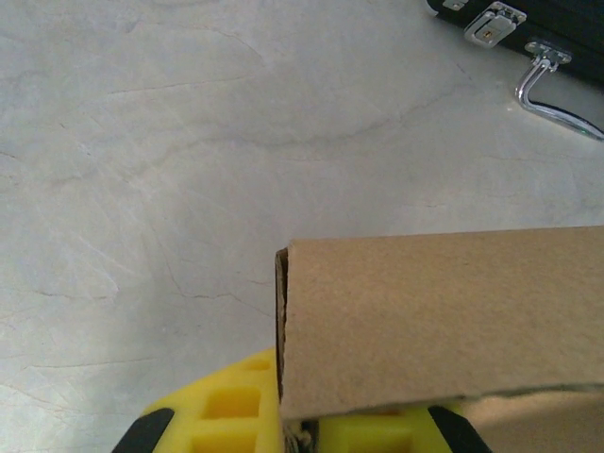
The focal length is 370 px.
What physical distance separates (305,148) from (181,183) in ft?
0.32

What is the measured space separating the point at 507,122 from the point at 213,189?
24.5 centimetres

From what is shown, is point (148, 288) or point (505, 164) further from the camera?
point (505, 164)

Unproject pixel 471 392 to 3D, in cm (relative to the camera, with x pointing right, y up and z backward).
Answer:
(3.0, -2.8, -6.4)

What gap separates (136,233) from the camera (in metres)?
0.28

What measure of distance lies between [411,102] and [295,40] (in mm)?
104

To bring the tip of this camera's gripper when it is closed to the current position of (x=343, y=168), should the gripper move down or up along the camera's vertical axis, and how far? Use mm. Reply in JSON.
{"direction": "up", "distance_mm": 81}

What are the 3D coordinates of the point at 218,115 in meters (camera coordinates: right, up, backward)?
(-0.059, 0.085, -0.281)

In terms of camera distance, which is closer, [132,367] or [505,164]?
[132,367]

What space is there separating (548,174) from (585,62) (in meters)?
0.09

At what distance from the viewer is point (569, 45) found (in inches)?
10.43

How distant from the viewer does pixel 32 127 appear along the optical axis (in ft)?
0.88

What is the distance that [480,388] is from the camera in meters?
0.06

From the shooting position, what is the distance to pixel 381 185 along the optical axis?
0.29 m

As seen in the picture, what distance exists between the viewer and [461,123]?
0.984 feet

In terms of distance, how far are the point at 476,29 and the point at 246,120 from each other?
0.18m

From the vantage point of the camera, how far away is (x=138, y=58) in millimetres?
274

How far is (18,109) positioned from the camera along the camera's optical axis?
10.47 inches

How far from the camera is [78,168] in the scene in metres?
0.27

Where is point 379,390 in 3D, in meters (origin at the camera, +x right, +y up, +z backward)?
(0.014, -0.028, -0.063)

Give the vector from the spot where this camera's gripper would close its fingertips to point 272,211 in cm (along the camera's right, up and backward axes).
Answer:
(-1.9, 4.7, -19.2)

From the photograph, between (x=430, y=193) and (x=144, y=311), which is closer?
(x=144, y=311)

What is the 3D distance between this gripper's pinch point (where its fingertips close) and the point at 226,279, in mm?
196

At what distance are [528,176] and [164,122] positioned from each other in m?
0.30

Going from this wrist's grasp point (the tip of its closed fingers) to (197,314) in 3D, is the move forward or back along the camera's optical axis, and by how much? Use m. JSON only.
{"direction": "forward", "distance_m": 0.186}
